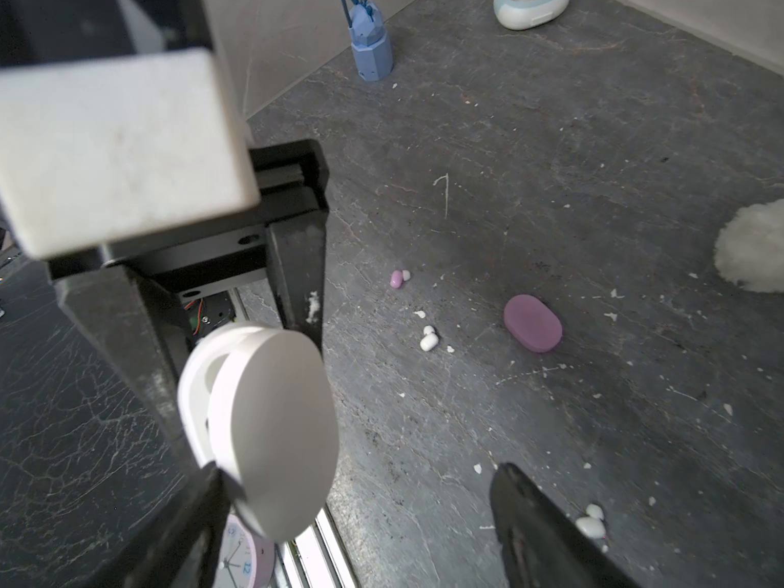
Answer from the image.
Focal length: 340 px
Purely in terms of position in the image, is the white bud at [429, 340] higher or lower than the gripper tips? The white bud at [429, 340] is higher in the image.
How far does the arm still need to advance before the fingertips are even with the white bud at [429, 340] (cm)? 25.5 cm.
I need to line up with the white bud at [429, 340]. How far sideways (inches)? Around 3.0 in to the right.
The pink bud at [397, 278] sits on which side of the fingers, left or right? That's right.
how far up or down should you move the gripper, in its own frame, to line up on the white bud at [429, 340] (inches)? It's 5.6 in down in the gripper's frame.
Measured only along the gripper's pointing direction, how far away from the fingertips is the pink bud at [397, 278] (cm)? I'd say 32.0 cm.
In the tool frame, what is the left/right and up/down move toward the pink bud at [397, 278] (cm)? Shift 4.6 cm to the right and 10.2 cm down.
